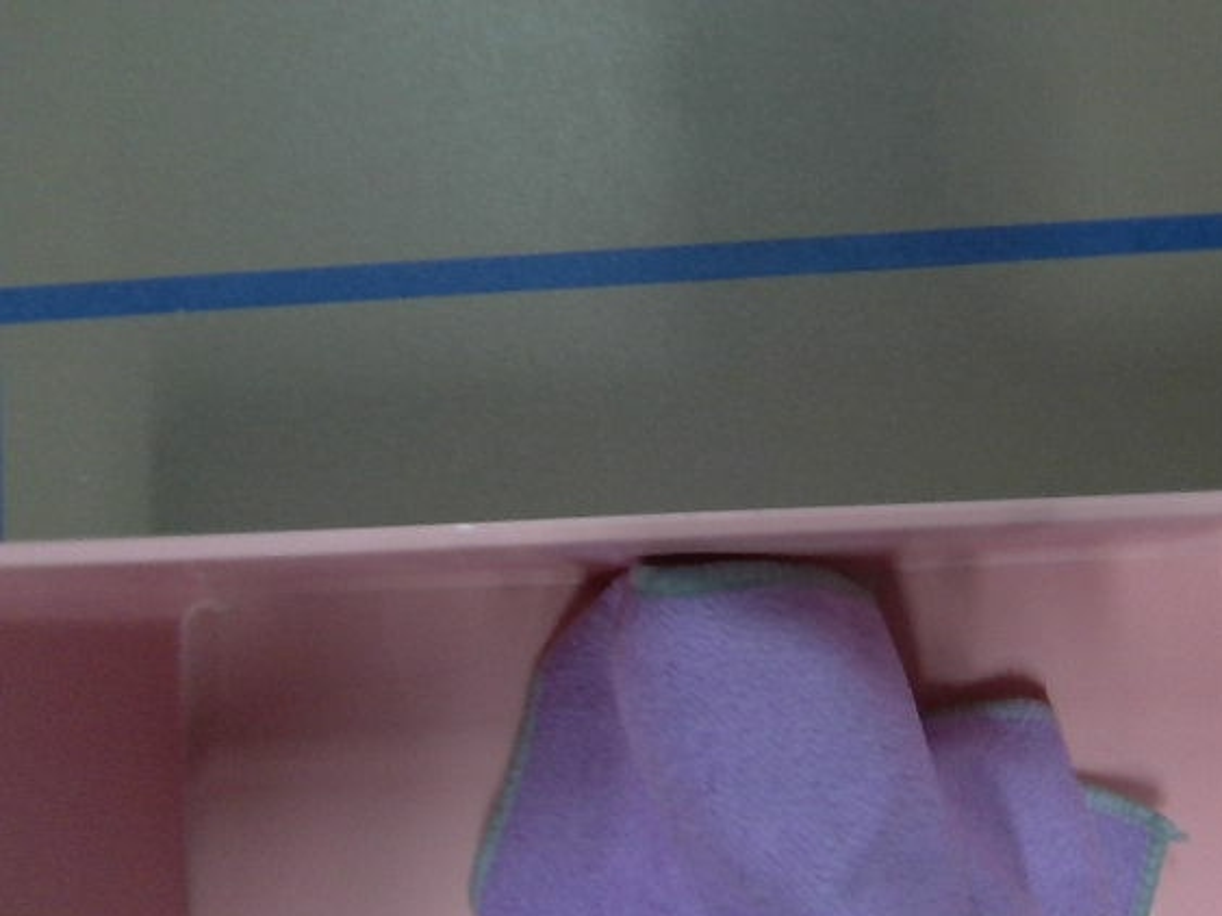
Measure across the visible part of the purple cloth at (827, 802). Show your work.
Real size ≈ 16.4 cm
Opposite edges: (498, 802), (1125, 802)
Apparent size = 1125 - 498 = 627 px
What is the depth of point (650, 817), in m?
0.246
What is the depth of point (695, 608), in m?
0.195
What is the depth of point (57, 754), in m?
0.221
